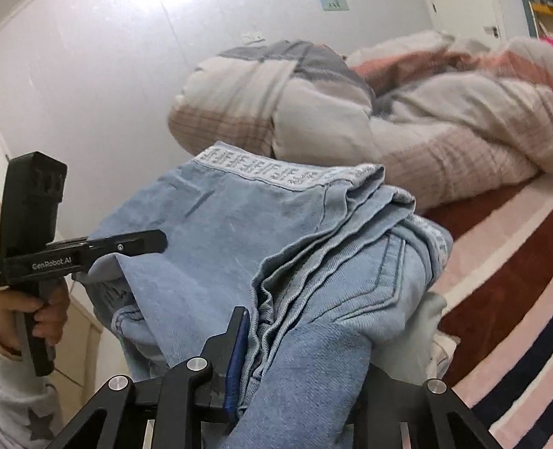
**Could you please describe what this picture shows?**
A blue denim garment is being held up by black grippers beside a bed with striped bedding, with a person's hand holding one gripper at the left.

**Point (464, 335) and point (403, 276): which of them is farther from the lens?**
point (464, 335)

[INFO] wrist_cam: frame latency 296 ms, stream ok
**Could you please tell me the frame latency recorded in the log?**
296 ms

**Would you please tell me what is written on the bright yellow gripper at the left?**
The gripper at the left is black, not yellow, and its lettering appears to read "GenDAS".

**Along the viewing direction, how far away is point (469, 113), in cm?**
34.1

**Please tell me whether point (438, 239) or point (376, 66) is farther from the camera.**
point (376, 66)

**depth check: point (392, 148) vs the pants at (238, 233), which is farther**
point (392, 148)

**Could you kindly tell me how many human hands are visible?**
One hand

